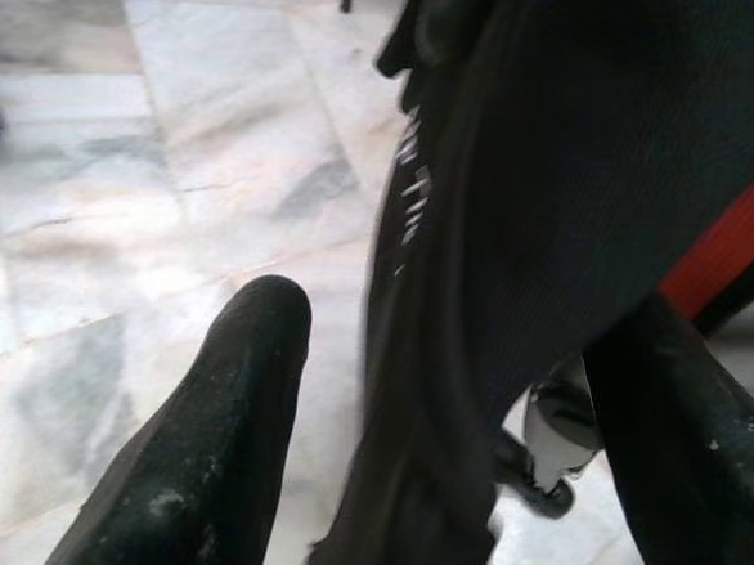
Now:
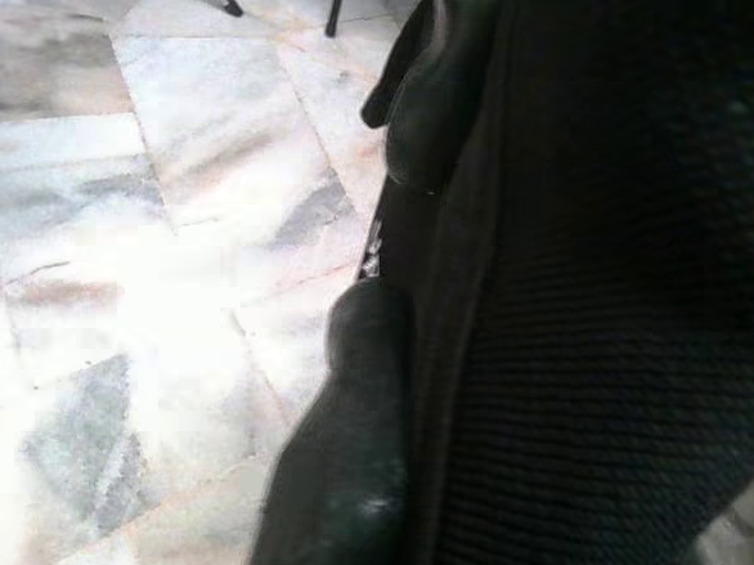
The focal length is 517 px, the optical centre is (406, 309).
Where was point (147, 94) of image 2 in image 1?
[157, 57]
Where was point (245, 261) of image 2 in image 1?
[246, 231]
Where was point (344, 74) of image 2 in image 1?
[357, 50]
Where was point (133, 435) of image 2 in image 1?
[126, 395]
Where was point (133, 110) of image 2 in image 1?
[141, 71]
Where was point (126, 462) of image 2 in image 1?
[118, 421]
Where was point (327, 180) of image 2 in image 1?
[333, 156]
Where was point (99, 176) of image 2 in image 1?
[105, 136]
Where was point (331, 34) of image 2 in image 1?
[346, 9]
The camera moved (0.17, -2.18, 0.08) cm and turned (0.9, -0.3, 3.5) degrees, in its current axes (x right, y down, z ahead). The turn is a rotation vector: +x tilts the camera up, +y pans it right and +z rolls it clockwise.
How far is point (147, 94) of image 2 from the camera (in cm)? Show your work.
In image 1: (157, 57)
Lens distortion: small
With the camera's turn undone = (157, 57) rotated by (-0.9, 0.3, -3.5) degrees = (148, 83)
Shift in y = 83 - 94 = -11 px
Pixels from centre = 83 - 309 = -226 px
Depth = (focal length · move down - pixels from centre · move ahead) / shift = (517 · (-2.18) - (-226) · 0.08) / (-11) = (-1127.06 - (-18.08)) / (-11) = -1108.98 / (-11) = 100.8 cm
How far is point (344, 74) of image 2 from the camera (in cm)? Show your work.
In image 1: (357, 50)
Lens distortion: small
With the camera's turn undone = (357, 50) rotated by (-0.9, 0.3, -3.5) degrees = (345, 64)
Shift in y = 64 - 74 = -10 px
Pixels from centre = 64 - 309 = -245 px
Depth = (focal length · move down - pixels from centre · move ahead) / shift = (517 · (-2.18) - (-245) · 0.08) / (-10) = (-1127.06 - (-19.6)) / (-10) = -1107.46 / (-10) = 110.7 cm
